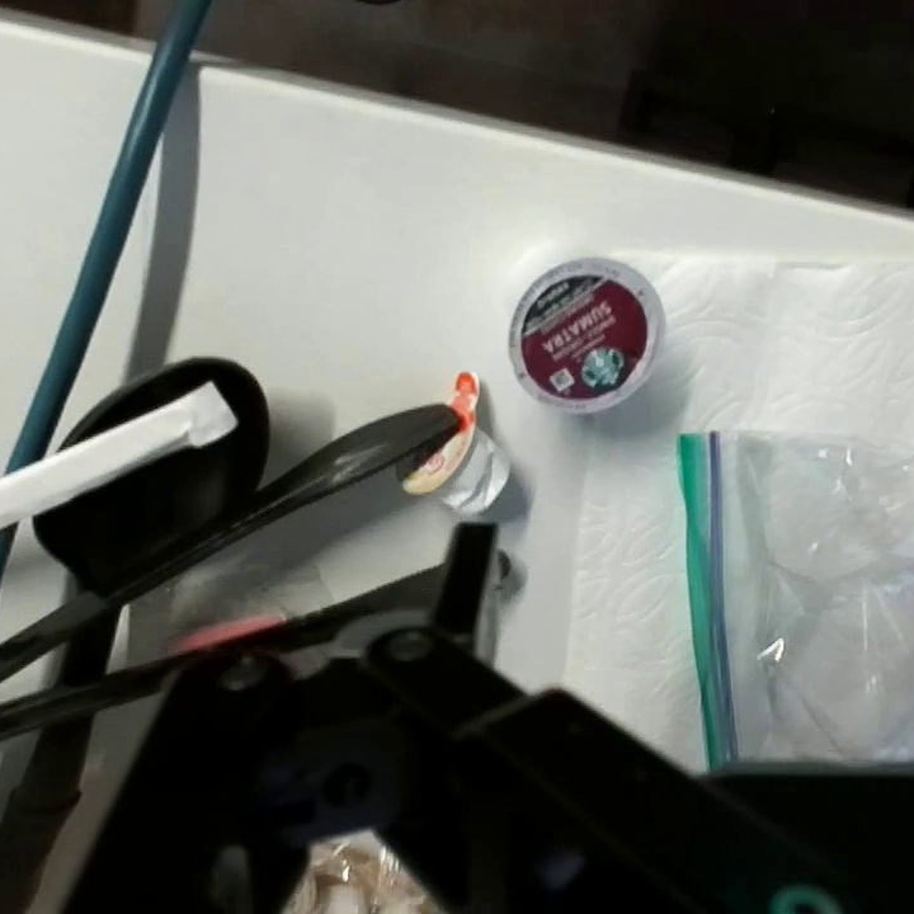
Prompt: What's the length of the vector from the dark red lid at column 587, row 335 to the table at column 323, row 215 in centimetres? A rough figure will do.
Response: ~9 centimeters

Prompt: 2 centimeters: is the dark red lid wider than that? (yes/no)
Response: Yes

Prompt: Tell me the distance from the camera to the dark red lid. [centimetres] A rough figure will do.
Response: ~29 centimeters

